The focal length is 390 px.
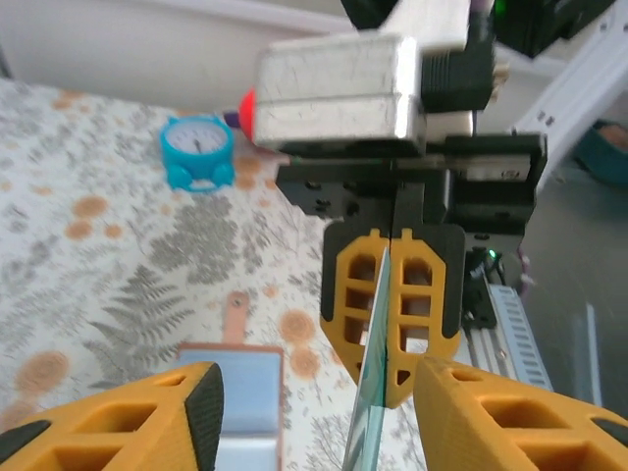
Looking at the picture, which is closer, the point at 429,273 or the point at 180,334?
the point at 429,273

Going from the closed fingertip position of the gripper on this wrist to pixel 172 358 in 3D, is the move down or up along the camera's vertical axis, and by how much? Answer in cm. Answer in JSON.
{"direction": "down", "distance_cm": 8.4}

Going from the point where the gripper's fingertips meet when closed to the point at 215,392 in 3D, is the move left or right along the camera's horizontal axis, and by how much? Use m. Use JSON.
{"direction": "left", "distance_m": 0.024}

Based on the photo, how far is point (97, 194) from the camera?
50.1 centimetres

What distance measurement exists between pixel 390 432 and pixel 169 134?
1.547 ft

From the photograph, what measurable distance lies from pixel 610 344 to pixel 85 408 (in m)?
0.574

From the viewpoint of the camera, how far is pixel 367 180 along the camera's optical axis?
0.149 m

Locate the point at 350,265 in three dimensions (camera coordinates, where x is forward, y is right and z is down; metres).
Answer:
(0.148, 0.016, 0.011)

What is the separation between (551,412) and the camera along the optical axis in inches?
2.56

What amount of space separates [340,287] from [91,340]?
1.071 ft

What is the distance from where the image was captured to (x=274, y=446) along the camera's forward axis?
1.085ft

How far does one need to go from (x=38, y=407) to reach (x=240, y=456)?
176 mm

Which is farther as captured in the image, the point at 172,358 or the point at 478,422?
the point at 172,358

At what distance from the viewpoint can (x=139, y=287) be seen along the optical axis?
1.373 feet

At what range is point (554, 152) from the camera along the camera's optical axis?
1.184 ft

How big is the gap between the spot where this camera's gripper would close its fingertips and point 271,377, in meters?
0.287

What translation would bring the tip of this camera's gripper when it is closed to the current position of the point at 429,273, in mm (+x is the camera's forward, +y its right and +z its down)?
(46, 41, -21)

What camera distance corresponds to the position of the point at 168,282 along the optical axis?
0.429m

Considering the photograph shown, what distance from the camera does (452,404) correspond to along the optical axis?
69mm

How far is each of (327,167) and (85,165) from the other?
0.502 meters

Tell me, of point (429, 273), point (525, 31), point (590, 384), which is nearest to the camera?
point (429, 273)

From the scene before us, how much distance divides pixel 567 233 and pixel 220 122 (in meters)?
0.567

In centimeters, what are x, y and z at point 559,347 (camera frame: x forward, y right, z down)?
(45.0, 29.4, 13.2)

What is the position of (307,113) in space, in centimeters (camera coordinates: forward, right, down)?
(9.5, -0.1, -3.0)

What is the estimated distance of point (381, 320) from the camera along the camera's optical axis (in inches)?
5.45

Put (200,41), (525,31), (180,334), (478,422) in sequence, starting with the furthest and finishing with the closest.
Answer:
(200,41)
(180,334)
(525,31)
(478,422)

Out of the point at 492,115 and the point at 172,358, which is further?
the point at 492,115
